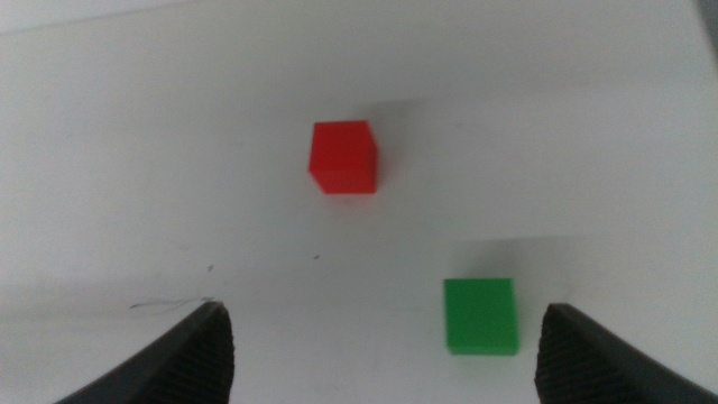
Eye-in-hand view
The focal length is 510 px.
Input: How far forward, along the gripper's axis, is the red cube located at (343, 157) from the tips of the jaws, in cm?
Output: Roughly 31.8 centimeters.
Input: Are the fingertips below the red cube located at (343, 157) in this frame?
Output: Yes.
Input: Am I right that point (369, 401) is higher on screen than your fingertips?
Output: No.
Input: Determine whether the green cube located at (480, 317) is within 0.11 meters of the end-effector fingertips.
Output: no
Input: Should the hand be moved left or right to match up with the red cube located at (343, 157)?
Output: Left.
